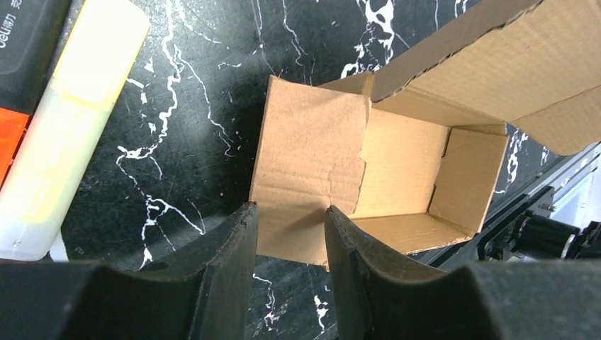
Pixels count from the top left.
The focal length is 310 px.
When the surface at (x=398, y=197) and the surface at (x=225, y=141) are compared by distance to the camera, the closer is the surface at (x=225, y=141).
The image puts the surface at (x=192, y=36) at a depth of 153 mm.
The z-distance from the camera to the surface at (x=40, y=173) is 123 mm.
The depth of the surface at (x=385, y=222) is 261 mm.
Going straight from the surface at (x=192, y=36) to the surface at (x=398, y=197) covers 209 mm.
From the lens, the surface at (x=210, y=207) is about 182 mm away.
